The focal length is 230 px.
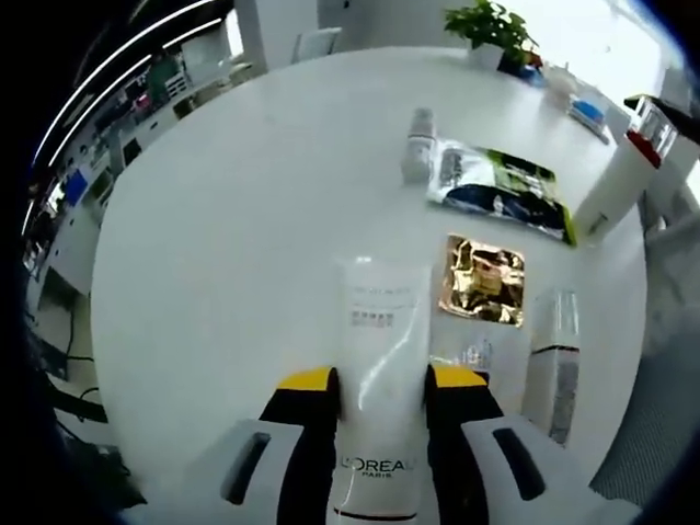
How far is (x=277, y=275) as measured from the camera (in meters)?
0.160

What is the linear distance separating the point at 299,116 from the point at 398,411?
1.227 feet

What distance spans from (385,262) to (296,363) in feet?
0.285

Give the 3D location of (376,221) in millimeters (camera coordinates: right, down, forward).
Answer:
(20, -31, 174)

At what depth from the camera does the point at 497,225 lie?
0.161 metres

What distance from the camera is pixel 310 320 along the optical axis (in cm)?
14.1

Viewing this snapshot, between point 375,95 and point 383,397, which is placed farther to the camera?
point 375,95

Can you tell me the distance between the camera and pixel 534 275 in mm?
135

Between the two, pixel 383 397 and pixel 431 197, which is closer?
pixel 383 397

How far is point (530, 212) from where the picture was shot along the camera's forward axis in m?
0.161

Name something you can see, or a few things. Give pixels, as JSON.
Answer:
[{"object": "red band", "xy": [644, 149]}]

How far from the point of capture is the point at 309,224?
0.181 metres

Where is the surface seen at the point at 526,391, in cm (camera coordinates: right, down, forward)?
(10.6, 8.0, 9.4)

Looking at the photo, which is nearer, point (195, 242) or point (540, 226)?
point (540, 226)

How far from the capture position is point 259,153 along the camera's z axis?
253 mm

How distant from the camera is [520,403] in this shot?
0.093 meters

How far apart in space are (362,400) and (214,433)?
4.40 inches

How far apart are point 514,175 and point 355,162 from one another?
0.168m
